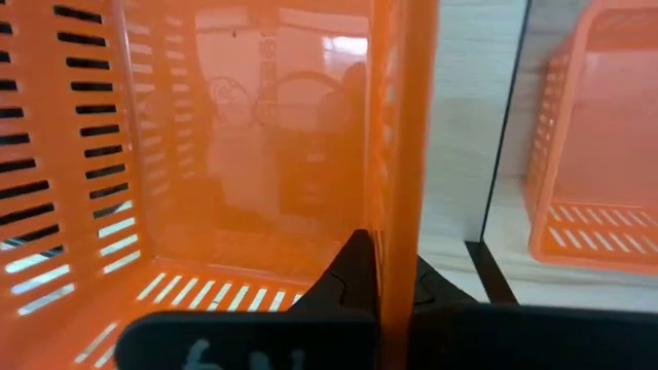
The depth of pixel (598, 20) is 14 centimetres.
The depth of pixel (369, 298) is 6 centimetres.
The depth of pixel (296, 128) is 16 centimetres.
The depth of pixel (187, 49) is 17 centimetres.
The depth of pixel (337, 49) is 15 centimetres.
The depth of pixel (423, 48) is 5 centimetres.
Pixel (337, 49) and pixel (187, 49) sit about 8 centimetres from each other.
